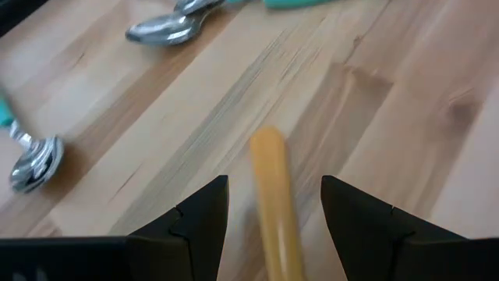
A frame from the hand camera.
gripper move toward the spoon at x=168, y=30 (inches; use signs: + is right and down and forward):
[-2.8, -2.8, 4.1]
